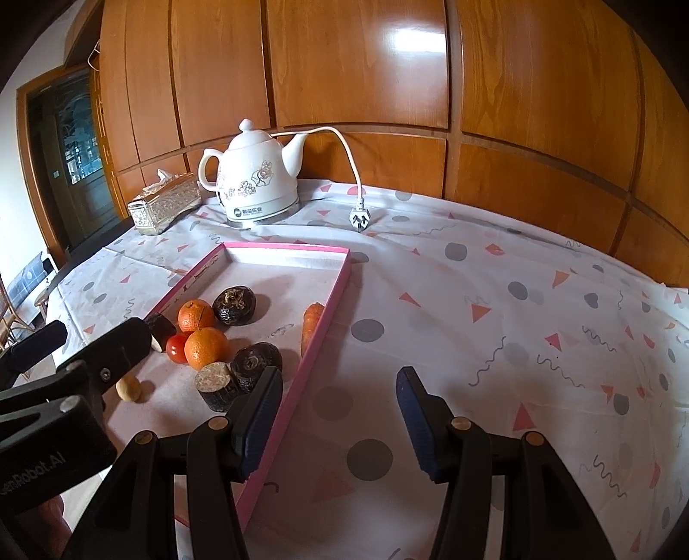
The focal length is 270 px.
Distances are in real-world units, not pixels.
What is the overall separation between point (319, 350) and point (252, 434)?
0.16 metres

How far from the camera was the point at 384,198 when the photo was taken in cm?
45.6

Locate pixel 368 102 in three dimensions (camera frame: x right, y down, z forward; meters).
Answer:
(0.056, -0.363, 0.387)

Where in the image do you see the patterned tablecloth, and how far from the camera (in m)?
(516,302), 0.270 m

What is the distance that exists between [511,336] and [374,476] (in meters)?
0.20

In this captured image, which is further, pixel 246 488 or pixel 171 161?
pixel 171 161

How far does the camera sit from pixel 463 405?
0.18m

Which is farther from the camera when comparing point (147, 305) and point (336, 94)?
point (336, 94)

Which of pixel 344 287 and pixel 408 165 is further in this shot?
pixel 408 165

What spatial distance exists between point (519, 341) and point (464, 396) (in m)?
0.10

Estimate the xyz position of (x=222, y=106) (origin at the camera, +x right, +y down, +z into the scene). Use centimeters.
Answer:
(-29.7, -49.6, 49.6)

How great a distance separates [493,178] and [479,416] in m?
0.41

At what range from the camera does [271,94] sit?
44.8cm

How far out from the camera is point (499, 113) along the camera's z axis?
29.6 cm

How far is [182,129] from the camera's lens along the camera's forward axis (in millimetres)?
584

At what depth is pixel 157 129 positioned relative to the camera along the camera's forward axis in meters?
0.62

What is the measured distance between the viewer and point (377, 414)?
181mm

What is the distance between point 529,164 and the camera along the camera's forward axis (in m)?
0.32
